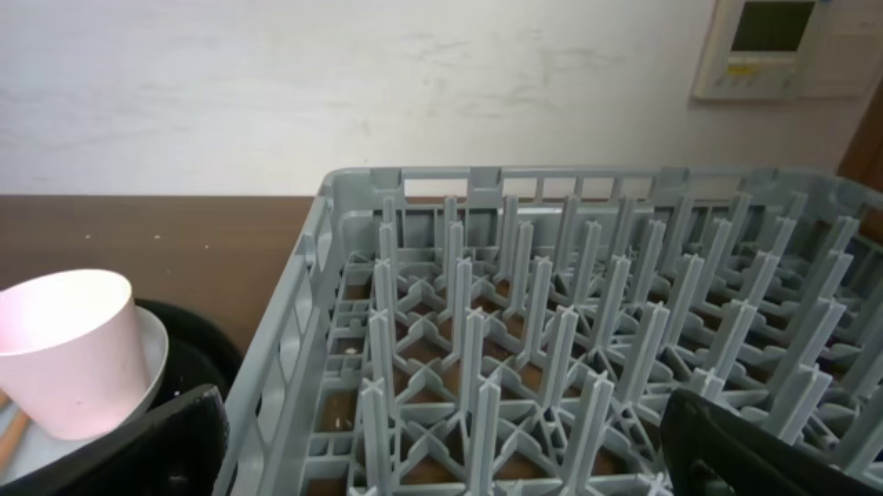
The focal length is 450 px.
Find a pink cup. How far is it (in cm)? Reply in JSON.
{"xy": [69, 345], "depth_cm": 23.2}
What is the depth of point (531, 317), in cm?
32.3
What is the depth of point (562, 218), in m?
0.433
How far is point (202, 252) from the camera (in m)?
0.489
